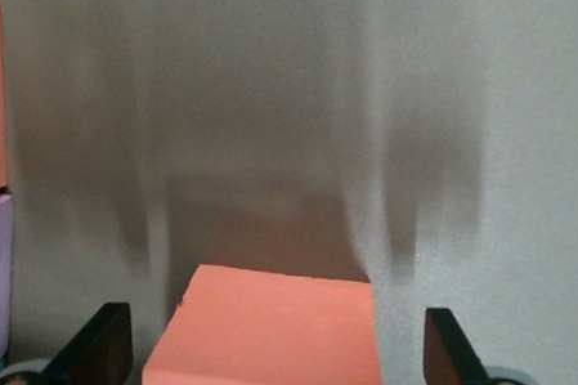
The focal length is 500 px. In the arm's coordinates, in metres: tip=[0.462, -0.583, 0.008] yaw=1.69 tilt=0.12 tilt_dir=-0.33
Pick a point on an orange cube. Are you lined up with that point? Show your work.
Orange cube: pixel (268, 358)
Where the gripper would land: (279, 333)
Offset right in the image ≈ 0.002 m
Offset up in the image ≈ 0.015 m, after correcting for the viewing angle (in raw pixels, the point is below the landing spot)
Image right, in the arm's axes = (cos(yaw), sin(yaw)) = (cos(1.69), sin(1.69)) = (-0.119, 0.993)
Image up, in the arm's axes = (-sin(yaw), cos(yaw)) = (-0.993, -0.119)
Move = offset right · image right + offset up · image up = 0.002 · (-0.119, 0.993) + 0.015 · (-0.993, -0.119) = (-0.015, 0.000) m
Target = tip + move = (0.462, -0.583) + (-0.015, 0.000) = (0.447, -0.583) m
Length of the move = √((-0.015)² + 0.000²) = 0.015 m
Lined up (within 0.02 m)? 0.015 < 0.02, so yes
